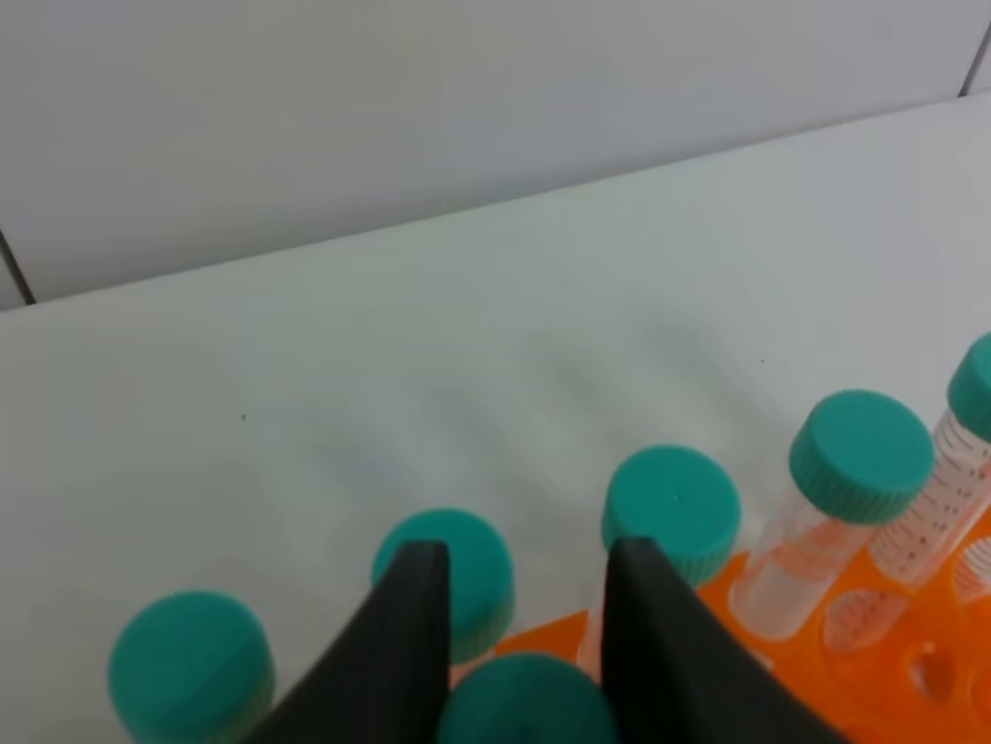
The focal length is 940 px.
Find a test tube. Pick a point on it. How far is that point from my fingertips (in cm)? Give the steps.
Where the fingertips would meet: at (528, 607), depth ~ 12.4 cm
Test tube: at (527, 702), depth ~ 10.0 cm
Forward = object depth - fingertip depth = 10.0 - 12.4 = -2.4 cm
Right of the fingertips ~ -0.1 cm
Down from the fingertips ~ 0.4 cm
Straight-line distance = sqrt(forward**2 + right**2 + down**2) = sqrt((-2.4)**2 + (-0.1)**2 + 0.4**2) = 2.4 cm
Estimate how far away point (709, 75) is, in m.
0.37
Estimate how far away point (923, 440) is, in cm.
15.1
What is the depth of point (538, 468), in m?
0.28
